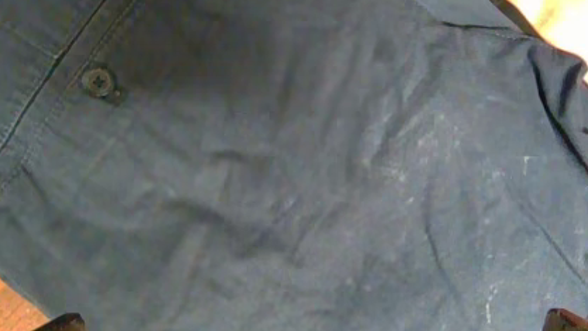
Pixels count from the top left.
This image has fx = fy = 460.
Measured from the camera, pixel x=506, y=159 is 26 cm away.
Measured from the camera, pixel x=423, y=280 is 25 cm away.
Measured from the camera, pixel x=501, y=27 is 26 cm away.
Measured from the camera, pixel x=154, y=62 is 25 cm away.
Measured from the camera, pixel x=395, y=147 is 25 cm away.
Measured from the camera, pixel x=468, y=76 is 26 cm away.
